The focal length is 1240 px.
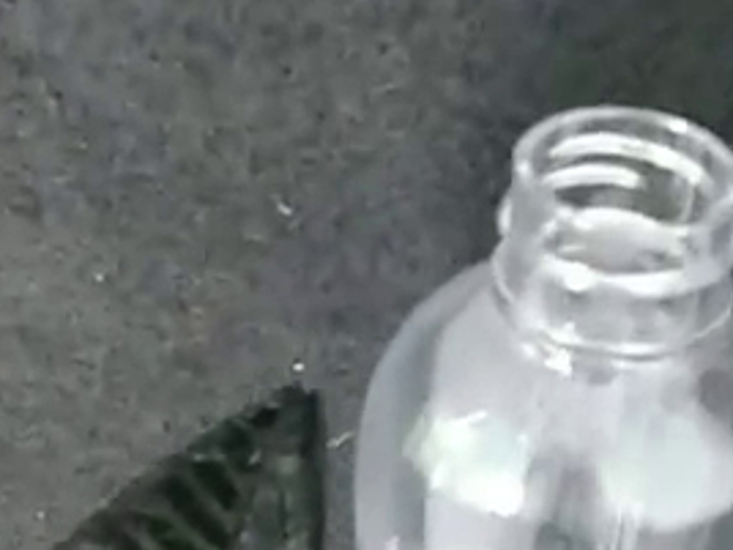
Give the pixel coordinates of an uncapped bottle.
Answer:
(605, 469)

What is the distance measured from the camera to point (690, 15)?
4.23 inches

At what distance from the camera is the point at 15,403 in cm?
15.5

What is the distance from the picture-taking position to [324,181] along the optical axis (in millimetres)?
126

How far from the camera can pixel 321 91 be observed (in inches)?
4.71

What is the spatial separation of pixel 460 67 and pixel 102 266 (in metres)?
0.049

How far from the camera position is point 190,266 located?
5.36 inches

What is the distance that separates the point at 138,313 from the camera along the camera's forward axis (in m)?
0.142

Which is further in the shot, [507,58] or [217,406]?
[217,406]

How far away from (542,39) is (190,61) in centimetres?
3.4

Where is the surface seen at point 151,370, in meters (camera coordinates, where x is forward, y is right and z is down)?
(0.147, -0.025, 0.011)

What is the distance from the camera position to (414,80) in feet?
0.383

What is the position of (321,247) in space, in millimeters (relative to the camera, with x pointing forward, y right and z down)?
(131, -5, -3)

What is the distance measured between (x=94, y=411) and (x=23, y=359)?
1.1 cm

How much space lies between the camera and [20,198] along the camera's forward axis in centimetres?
13.5
